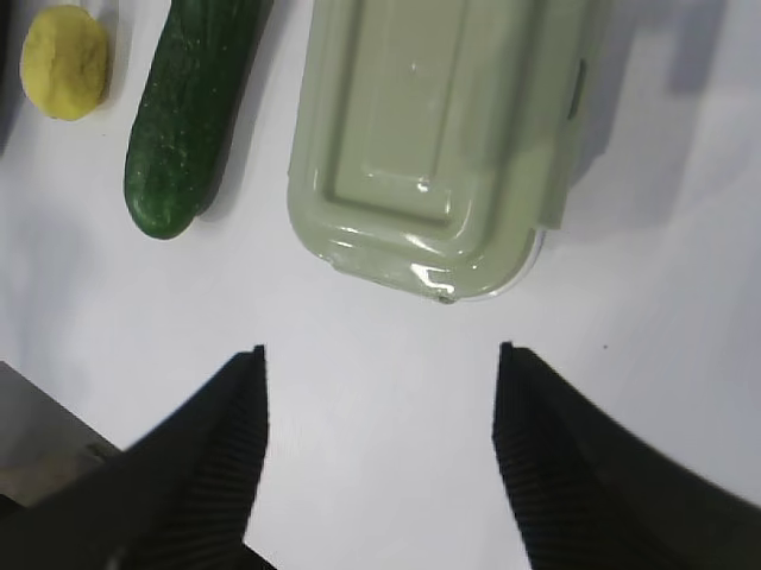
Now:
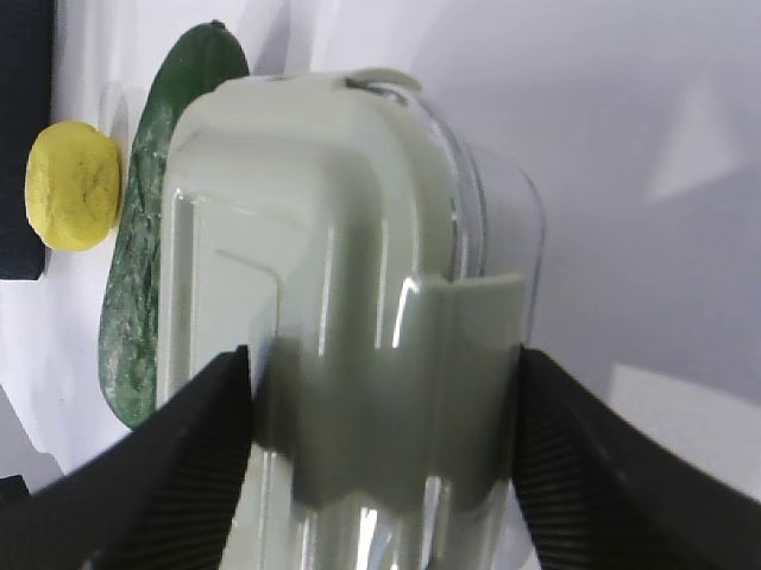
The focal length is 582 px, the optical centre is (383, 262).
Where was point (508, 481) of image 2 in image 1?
on the gripper
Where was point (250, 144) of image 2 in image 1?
out of view
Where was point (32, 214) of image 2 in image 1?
[30, 77]
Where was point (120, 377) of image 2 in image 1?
[150, 180]
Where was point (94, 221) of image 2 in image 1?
[87, 91]
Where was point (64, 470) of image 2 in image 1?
[7, 362]
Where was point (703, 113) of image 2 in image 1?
out of view
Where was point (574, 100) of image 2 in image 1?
out of view
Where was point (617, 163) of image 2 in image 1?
out of view
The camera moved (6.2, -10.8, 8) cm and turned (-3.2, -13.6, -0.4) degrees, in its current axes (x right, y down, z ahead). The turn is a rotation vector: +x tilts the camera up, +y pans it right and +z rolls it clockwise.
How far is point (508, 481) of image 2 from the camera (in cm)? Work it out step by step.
Same point in image 1: it moves with the camera, so can't triangulate
Depth ≈ 11.2 cm
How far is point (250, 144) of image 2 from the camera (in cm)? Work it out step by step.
Same point in image 1: out of view, so can't triangulate
Depth ≈ 11.5 cm
